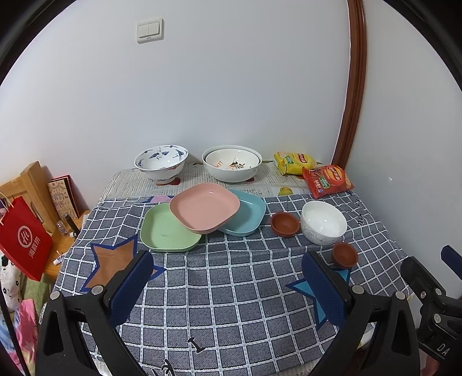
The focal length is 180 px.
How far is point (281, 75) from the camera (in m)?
0.50
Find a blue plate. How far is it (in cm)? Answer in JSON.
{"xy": [246, 221], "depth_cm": 43.3}
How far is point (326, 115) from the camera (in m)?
0.61
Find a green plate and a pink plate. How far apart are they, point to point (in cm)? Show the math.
Green plate: pixel (162, 232), depth ≈ 39.2 cm
Pink plate: pixel (204, 206), depth ≈ 41.9 cm
Offset in the image plane ≈ 11.4 cm
Depth offset = 41.9 - 39.2 = 2.7 cm
Distance = sqrt(offset in the image plane^2 + depth offset^2) = sqrt(11.4^2 + 2.7^2) = 11.7 cm
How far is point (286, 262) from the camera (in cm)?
34.3
